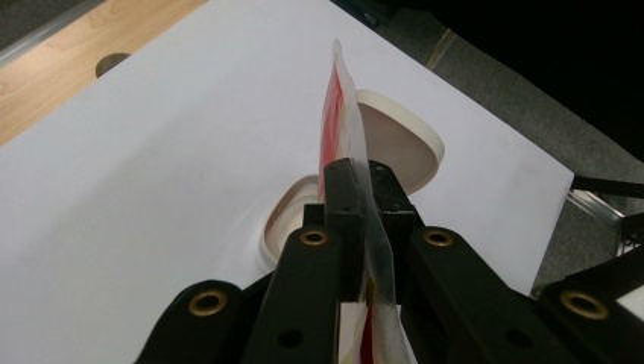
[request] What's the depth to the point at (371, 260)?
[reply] about 8.5 cm
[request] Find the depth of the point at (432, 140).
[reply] about 18.4 cm
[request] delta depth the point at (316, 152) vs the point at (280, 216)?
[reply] about 12.6 cm
